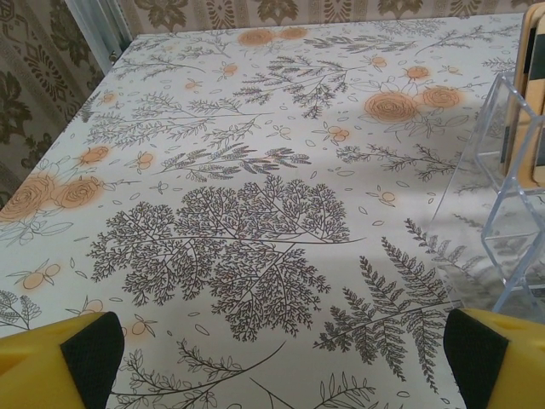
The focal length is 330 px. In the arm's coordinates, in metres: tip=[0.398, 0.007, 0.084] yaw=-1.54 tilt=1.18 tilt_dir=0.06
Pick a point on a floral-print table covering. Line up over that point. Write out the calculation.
Floral-print table covering: pixel (237, 196)
Spot straight below the gripper: (294, 386)
Error right in the image ≈ -0.033 m
Error up in the image ≈ 0.111 m
Image right, in the arm's axes = (cos(yaw), sin(yaw)) = (cos(-1.54), sin(-1.54)) = (0.031, -1.000)
Image up, in the arm's axes = (-sin(yaw), cos(yaw)) = (1.000, 0.031)
Move = error right × image right + error up × image up = -0.033 × (0.031, -1.000) + 0.111 × (1.000, 0.031) = (0.110, 0.036) m
New position = tip + move = (0.398, 0.007) + (0.110, 0.036) = (0.508, 0.043) m
Length of the move = √(0.110² + 0.036²) = 0.116 m
Lined up already (within 0.02 m)? 0.116 ≥ 0.02, so no
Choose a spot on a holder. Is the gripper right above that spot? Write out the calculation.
Holder: pixel (475, 232)
Spot straight below the gripper: (294, 386)
Error right in the image ≈ 0.104 m
Error up in the image ≈ 0.073 m
Image right, in the arm's axes = (cos(yaw), sin(yaw)) = (cos(-1.54), sin(-1.54)) = (0.031, -1.000)
Image up, in the arm's axes = (-sin(yaw), cos(yaw)) = (1.000, 0.031)
Move = error right × image right + error up × image up = 0.104 × (0.031, -1.000) + 0.073 × (1.000, 0.031) = (0.076, -0.102) m
New position = tip + move = (0.398, 0.007) + (0.076, -0.102) = (0.474, -0.095) m
Length of the move = √(0.076² + (-0.102)²) = 0.127 m
Lined up (within 0.02 m)? 0.127 ≥ 0.02, so no
